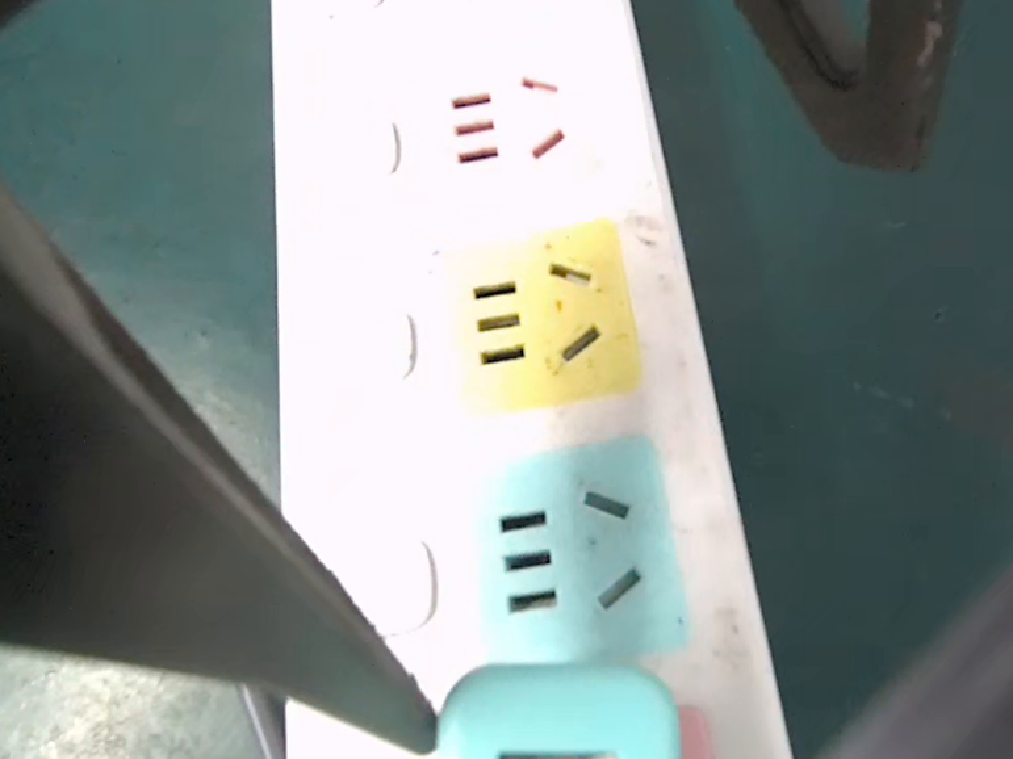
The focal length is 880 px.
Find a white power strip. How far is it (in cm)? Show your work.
Position in the image: (506, 465)
Opposite edges: (280, 377), (690, 289)
Apparent span = √((690 − 280)² + (377 − 289)²) = 419 px
Physical span ≈ 7.6 cm
Distance = focal length × physical span / apparent span = 880 × 7.6 / 419 = 16.0 cm
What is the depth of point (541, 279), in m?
0.163
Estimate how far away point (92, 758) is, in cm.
17.1
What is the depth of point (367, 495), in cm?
15.0
